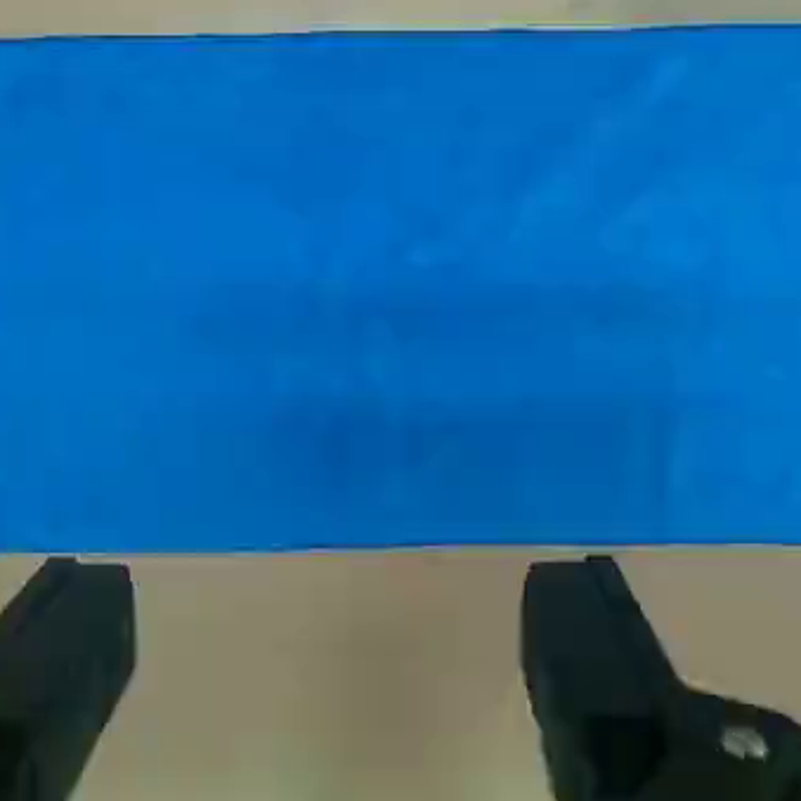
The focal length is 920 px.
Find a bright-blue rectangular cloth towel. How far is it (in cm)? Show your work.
Location: (676, 284)
Edges: (482, 32), (489, 542)
Size in the image = sqrt((489 - 482)^2 + (542 - 32)^2) = 510 px
Real size: about 33.9 cm
Depth = focal length * real size / size in the image = 920 * 33.9 / 510 = 61.2 cm
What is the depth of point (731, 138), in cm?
57.5
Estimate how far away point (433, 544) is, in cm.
63.0
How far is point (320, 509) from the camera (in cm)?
62.5
